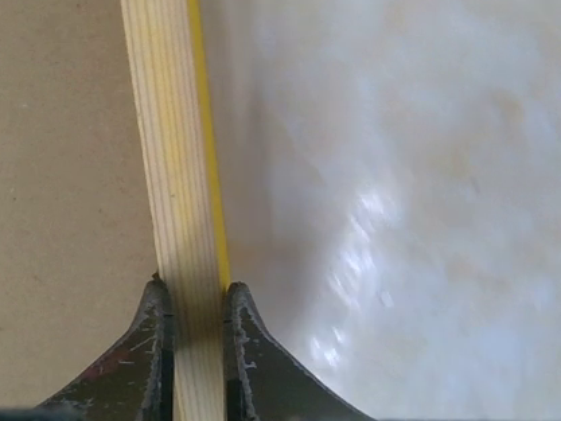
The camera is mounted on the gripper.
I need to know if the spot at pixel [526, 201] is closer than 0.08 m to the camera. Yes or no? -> no
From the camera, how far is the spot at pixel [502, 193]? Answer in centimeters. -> 15.6
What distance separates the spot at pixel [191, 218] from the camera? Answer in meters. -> 0.131
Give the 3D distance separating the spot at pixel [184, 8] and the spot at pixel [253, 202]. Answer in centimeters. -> 5.4
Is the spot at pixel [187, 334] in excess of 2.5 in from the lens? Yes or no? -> yes
